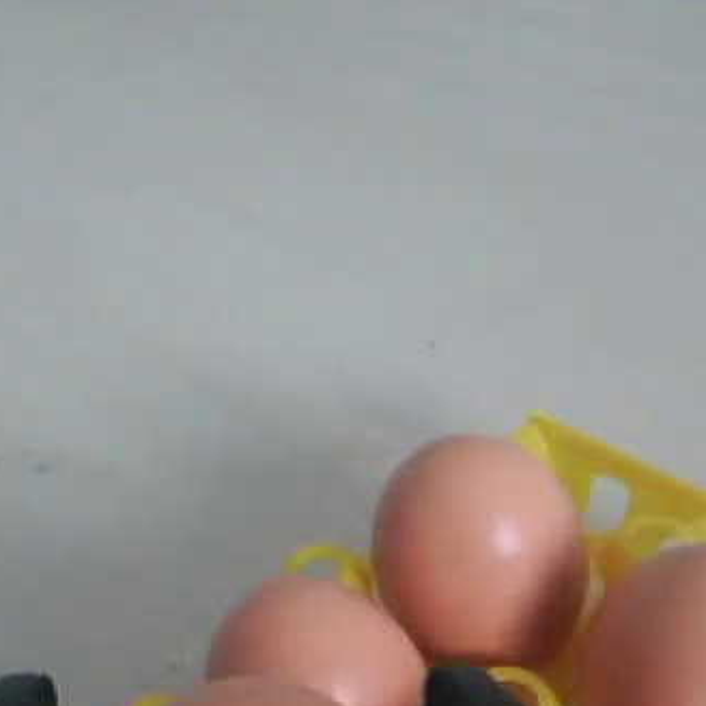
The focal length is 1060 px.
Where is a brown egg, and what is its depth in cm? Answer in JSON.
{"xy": [478, 547], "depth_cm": 19.7}
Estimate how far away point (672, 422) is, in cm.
29.6
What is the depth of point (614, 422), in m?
0.300
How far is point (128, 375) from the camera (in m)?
0.359
